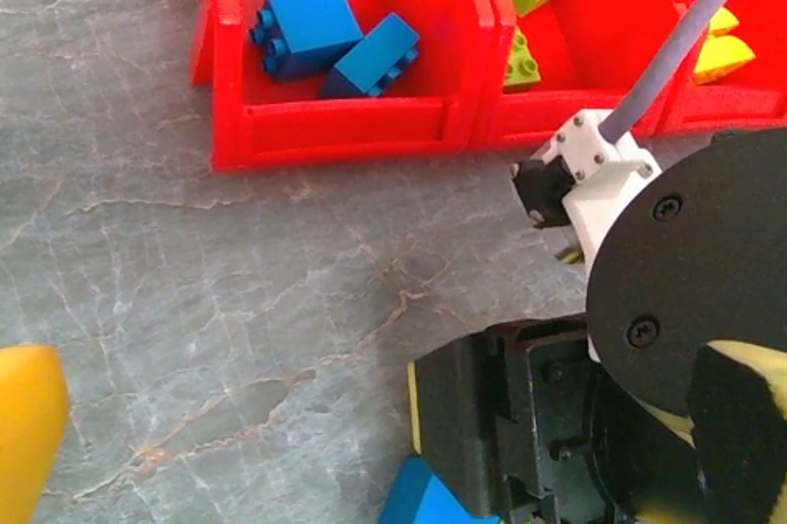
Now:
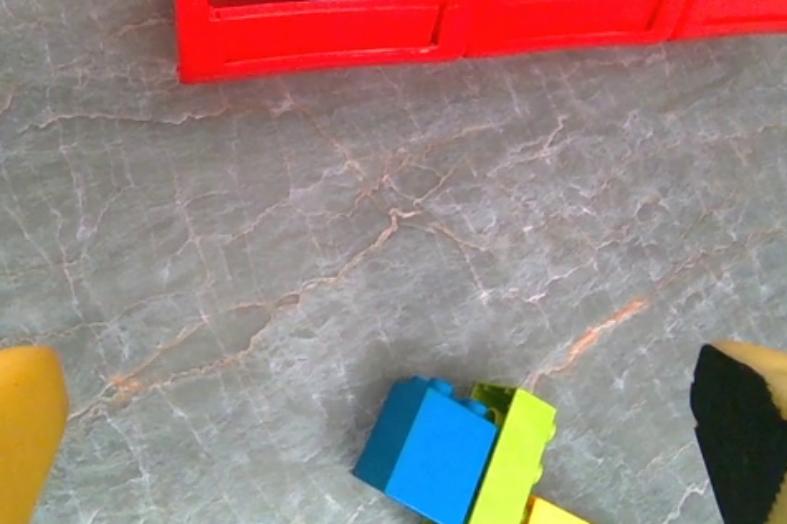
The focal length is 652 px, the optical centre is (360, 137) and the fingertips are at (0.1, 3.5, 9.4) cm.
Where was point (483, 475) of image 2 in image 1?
out of view
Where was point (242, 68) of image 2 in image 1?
[270, 158]
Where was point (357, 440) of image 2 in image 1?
[370, 516]
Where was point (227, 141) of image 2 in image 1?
[251, 225]
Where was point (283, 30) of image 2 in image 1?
[305, 125]
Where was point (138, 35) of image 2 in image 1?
[174, 129]
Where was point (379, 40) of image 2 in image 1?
[390, 134]
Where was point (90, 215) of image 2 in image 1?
[125, 292]
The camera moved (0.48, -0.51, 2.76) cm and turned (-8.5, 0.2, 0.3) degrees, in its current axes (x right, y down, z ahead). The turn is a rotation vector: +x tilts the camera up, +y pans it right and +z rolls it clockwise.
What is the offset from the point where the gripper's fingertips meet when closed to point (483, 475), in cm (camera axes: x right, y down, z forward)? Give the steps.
Same point in image 1: out of view, so can't triangulate
Depth ~ 23.3 cm
Right of the camera = (x - centre x) * depth / focal length = (483 - 360) * 23.3 / 652 = 4.4 cm
Down from the camera = (y - centre y) * depth / focal length = (475 - 137) * 23.3 / 652 = 12.1 cm
From the fingertips = (right, down, depth) - fingertips = (4.4, 12.1, 23.3) - (0.1, 3.5, 9.4) = (4.3, 8.6, 13.9) cm
Between the fingers? no
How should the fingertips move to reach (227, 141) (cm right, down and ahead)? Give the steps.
Same point in image 1: (251, 225)
Lens distortion: small
Corrected for the turn = (251, 225) rotated by (8.5, -0.2, -0.3) degrees = (250, 128)
Shift in x = 250 - 227 = 23 px
Pixels from centre = 250 - 360 = -110 px
Depth = (focal length * move right - pixels from centre * move ahead) / shift = (652 * 0.48 - (-110) * 2.76) / 23 = (312.96 - (-303.6)) / 23 = 616.56 / 23 = 26.8 cm
Right of the camera = (x - centre x) * depth / focal length = (227 - 360) * 26.8 / 652 = -5.5 cm
Down from the camera = (y - centre y) * depth / focal length = (141 - 137) * 26.8 / 652 = 0.2 cm
From the fingertips = (right, down, depth) - fingertips = (-5.5, 0.2, 26.8) - (0.1, 3.5, 9.4) = (-5.6, -3.3, 17.4) cm
Between the fingers? no
